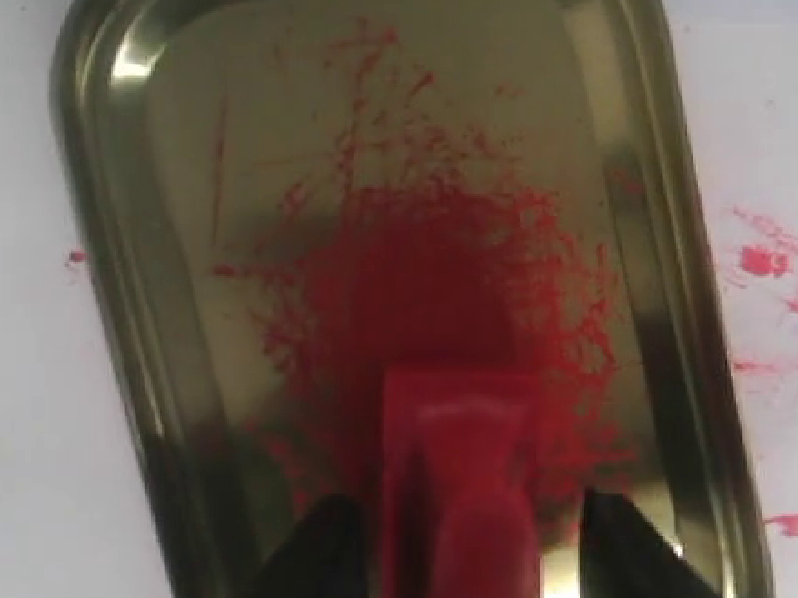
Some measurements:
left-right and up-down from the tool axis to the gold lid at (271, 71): left by 29 mm; up by 60 mm
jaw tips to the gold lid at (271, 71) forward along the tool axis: 36 mm
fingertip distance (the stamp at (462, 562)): 22 mm
